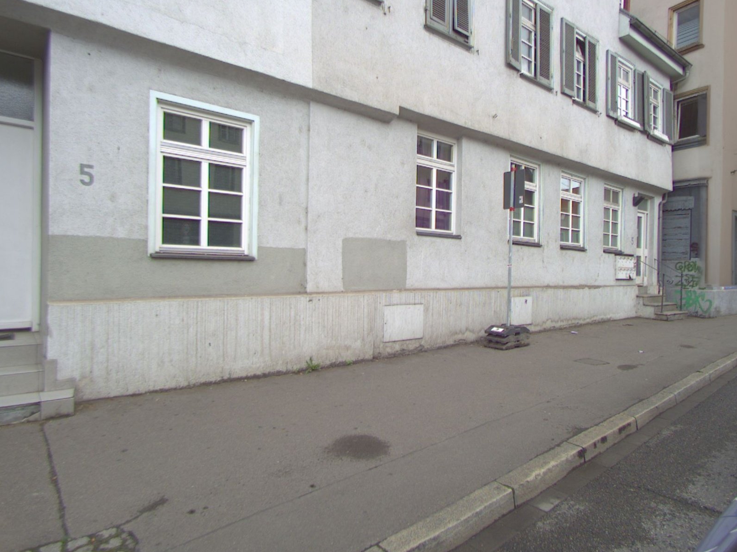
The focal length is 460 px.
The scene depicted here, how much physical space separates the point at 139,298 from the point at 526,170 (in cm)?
756

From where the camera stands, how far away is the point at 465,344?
7.75 metres

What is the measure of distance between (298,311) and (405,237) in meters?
2.19

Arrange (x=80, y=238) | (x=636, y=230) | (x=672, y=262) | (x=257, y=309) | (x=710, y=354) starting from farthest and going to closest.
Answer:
(x=672, y=262)
(x=636, y=230)
(x=710, y=354)
(x=257, y=309)
(x=80, y=238)

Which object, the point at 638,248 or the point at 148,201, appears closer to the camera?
the point at 148,201

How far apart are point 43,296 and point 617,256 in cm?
1197

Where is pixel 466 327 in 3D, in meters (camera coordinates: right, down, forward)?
(1.70, 0.86, 7.94)

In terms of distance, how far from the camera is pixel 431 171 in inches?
306

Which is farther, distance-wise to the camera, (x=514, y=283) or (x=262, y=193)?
(x=514, y=283)

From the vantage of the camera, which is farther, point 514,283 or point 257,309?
point 514,283

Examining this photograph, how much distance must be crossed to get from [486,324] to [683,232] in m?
9.53

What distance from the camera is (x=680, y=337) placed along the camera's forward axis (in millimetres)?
8933

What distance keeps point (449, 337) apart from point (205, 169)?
4.51 meters

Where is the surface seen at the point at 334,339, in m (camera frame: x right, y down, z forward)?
(-0.45, 0.81, 6.16)

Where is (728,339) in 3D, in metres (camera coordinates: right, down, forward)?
(7.07, 1.20, 8.89)

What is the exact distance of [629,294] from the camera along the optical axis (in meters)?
12.1

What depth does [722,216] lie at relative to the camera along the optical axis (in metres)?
13.0

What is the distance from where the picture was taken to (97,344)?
448 centimetres

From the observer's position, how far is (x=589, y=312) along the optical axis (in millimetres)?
10714

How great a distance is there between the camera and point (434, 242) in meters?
7.53

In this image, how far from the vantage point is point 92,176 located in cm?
457

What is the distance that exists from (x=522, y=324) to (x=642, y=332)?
3490 millimetres

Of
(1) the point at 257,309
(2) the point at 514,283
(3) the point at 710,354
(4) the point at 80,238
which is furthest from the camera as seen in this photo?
(2) the point at 514,283
